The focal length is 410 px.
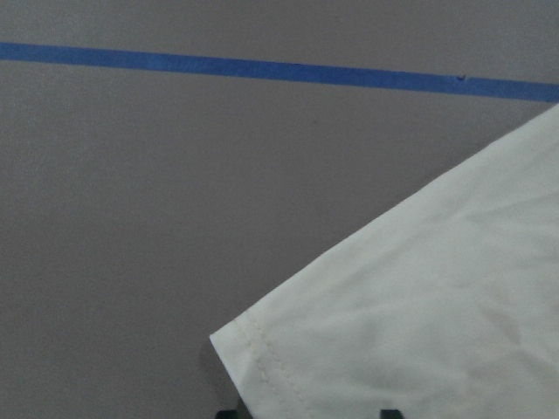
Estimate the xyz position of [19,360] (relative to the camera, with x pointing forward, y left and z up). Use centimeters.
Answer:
(16.3, 10.5, -6.0)

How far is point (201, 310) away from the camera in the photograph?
166 mm

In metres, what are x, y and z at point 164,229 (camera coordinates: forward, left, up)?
(0.176, 0.050, -0.007)

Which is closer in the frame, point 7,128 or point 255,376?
point 255,376

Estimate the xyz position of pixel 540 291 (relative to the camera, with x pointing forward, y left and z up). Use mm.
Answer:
(163, -105, -32)

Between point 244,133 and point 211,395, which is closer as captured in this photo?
point 211,395

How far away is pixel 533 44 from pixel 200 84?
0.17 m

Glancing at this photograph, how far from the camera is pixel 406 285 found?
0.543 feet

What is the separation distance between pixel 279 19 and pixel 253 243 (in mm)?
116

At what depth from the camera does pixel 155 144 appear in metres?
0.19

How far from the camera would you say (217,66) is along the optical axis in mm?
198

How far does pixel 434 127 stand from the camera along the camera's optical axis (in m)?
0.19

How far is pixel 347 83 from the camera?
195mm

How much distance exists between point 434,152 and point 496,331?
0.08m

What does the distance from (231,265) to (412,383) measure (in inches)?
3.32

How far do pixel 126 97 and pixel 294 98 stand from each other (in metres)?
0.08

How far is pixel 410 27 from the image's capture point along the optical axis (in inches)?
7.98

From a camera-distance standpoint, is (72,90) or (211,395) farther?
(72,90)

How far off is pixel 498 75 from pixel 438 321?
12.2 cm

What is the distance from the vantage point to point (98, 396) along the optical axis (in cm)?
15.8

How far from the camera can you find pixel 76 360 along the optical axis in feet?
0.53
